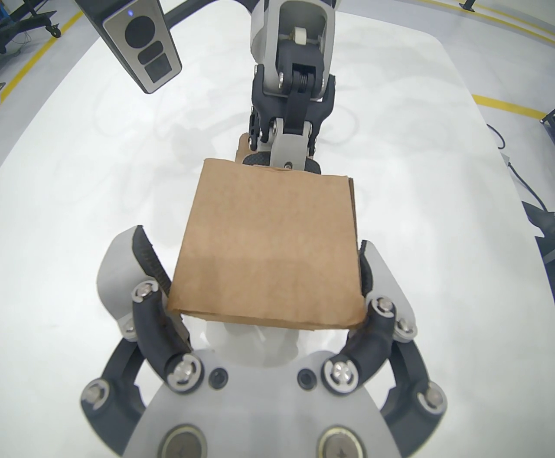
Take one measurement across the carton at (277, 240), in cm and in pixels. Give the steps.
True span ≈ 8.4 cm
Edges: (188, 218), (358, 261)
Apparent span = √((358 - 188)² + (261 - 218)²) = 175 px
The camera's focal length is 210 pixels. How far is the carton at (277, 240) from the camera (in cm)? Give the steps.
Depth = focal length × true span / apparent span = 210 × 8.4 / 175 = 10.1 cm
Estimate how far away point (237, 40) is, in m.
0.30
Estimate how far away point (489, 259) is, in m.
0.19
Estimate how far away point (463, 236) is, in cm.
20.0
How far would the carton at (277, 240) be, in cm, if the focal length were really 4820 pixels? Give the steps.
Depth = focal length × true span / apparent span = 4820 × 8.4 / 175 = 231.4 cm
